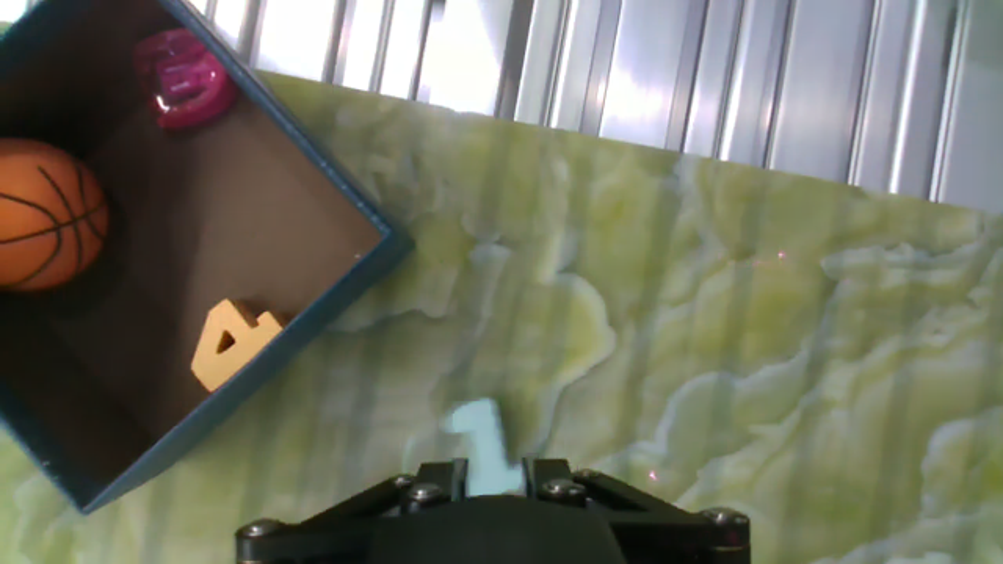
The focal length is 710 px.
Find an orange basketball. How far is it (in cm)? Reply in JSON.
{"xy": [46, 212], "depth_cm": 26.6}
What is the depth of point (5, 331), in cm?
28.5
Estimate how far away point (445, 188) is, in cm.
32.0
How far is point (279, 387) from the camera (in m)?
0.317
